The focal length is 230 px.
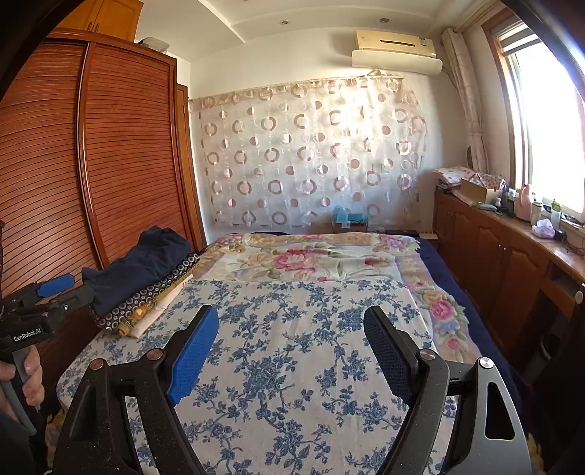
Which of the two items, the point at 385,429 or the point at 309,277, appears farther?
the point at 309,277

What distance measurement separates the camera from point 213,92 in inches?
71.52

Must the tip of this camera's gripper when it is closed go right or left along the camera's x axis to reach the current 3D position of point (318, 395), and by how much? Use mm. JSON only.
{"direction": "right", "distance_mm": 42}

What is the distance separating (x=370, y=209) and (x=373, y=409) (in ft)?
6.547

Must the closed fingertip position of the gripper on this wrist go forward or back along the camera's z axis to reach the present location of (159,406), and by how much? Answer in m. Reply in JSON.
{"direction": "back", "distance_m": 0.077}

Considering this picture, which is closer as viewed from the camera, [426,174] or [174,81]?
[174,81]

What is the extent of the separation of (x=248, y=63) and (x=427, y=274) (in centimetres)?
236.5

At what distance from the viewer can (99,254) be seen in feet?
2.213

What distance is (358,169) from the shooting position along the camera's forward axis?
1919 millimetres

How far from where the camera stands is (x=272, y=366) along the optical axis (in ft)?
1.137

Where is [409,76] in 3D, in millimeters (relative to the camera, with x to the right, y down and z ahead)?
(1139, -1657, 1440)

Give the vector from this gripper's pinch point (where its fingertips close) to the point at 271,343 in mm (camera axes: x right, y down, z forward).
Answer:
(-34, 132, 269)

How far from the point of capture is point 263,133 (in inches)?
75.91

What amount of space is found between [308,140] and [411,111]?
1039 mm

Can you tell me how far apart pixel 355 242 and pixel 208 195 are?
5.300 feet

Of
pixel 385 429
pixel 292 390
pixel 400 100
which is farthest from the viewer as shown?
pixel 400 100

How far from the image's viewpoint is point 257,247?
147.1 centimetres

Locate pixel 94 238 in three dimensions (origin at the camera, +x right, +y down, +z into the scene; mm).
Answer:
(-756, -52, 648)

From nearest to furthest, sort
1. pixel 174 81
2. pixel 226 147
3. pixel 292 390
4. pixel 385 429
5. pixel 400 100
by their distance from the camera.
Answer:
pixel 385 429, pixel 292 390, pixel 174 81, pixel 400 100, pixel 226 147

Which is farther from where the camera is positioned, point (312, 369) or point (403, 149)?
point (403, 149)

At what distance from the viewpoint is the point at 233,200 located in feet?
7.339

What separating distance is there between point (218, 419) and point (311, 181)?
2.026m

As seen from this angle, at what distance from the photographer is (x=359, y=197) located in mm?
2013

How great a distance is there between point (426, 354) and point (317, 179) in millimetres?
2085

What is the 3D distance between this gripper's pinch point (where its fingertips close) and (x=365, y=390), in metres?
0.251

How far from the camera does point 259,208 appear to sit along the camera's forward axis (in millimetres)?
2222

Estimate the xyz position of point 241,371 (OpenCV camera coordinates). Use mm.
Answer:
(-79, 200, 338)
